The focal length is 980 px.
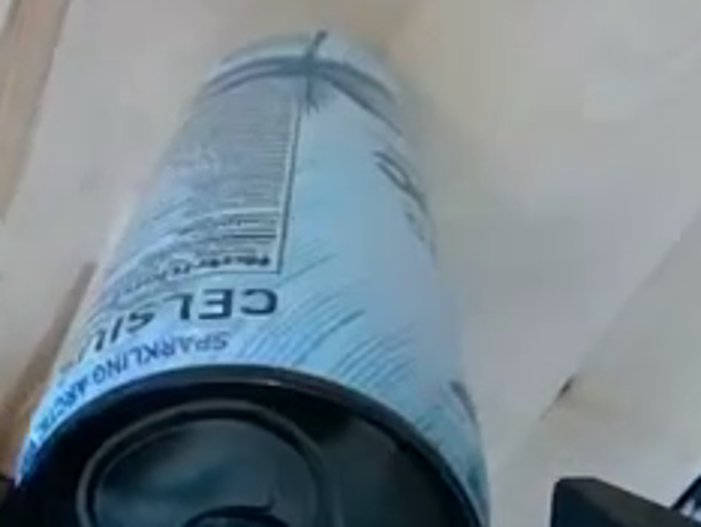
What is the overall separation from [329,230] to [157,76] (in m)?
0.13

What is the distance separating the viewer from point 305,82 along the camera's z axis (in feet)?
0.63

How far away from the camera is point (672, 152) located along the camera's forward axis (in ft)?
0.83

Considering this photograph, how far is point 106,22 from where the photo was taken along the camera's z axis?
9.26 inches

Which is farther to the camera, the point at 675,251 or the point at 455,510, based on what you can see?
the point at 675,251

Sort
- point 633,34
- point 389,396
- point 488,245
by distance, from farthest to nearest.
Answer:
point 488,245 > point 633,34 > point 389,396

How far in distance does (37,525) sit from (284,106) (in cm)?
9.4

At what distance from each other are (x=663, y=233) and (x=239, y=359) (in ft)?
0.62

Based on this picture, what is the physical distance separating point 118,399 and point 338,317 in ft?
0.08

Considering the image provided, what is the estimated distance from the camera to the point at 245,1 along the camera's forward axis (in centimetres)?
23.4

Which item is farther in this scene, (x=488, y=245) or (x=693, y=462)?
(x=693, y=462)

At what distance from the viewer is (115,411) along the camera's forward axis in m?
0.10

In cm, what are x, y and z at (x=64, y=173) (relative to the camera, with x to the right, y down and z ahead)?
(-7.5, -2.4, 25.1)

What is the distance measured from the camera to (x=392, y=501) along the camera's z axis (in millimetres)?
108

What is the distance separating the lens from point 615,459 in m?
0.29

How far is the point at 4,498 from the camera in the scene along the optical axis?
95 millimetres

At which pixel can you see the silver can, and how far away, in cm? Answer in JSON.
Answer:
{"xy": [275, 380], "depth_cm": 9.8}

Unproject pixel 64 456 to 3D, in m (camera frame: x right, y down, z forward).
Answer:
(-0.031, 0.021, 0.103)
